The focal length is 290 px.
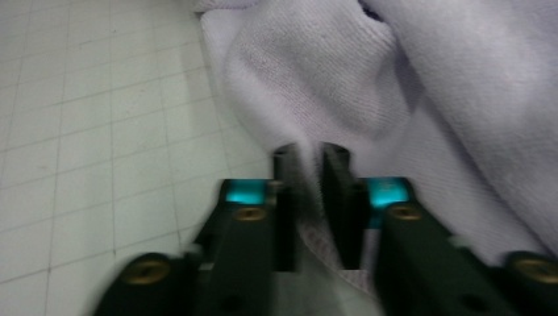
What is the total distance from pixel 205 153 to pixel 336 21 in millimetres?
72

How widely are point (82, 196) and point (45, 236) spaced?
18 millimetres

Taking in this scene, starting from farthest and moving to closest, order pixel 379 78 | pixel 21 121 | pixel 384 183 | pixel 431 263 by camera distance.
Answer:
pixel 21 121 > pixel 379 78 > pixel 384 183 > pixel 431 263

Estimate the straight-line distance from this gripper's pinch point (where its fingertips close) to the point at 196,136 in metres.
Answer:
0.049

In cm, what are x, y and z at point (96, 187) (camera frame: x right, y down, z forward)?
(-7.5, 1.2, 11.7)

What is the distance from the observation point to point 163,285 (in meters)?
0.051

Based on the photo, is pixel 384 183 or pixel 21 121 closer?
pixel 384 183

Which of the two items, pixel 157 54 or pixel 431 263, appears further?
pixel 157 54

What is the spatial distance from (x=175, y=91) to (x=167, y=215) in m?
0.061

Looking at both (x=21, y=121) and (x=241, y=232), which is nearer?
(x=241, y=232)

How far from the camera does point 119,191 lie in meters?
0.115

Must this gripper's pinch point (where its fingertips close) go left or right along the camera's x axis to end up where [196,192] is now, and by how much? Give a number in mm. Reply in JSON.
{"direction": "left", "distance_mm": 41}

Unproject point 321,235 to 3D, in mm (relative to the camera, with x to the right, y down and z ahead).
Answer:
(13, 24, 88)

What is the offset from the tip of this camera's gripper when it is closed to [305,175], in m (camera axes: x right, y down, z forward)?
(0.000, -0.001, -0.017)

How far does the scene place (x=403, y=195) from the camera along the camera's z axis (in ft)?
0.242

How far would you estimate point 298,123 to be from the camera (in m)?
0.108

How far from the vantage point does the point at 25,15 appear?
16.9cm

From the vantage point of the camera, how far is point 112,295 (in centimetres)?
4.9

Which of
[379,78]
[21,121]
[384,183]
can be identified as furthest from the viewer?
[21,121]

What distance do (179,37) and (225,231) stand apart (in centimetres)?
13.0

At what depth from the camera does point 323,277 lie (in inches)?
3.72

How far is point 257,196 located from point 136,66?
0.372 ft

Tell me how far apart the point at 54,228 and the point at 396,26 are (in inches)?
5.80

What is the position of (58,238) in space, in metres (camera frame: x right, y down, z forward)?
(-0.083, 0.031, 0.108)

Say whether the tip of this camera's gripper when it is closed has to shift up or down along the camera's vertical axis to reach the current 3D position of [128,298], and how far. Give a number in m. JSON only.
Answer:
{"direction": "down", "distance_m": 0.018}

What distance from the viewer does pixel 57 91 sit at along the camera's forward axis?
141mm

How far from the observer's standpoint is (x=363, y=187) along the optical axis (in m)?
0.076
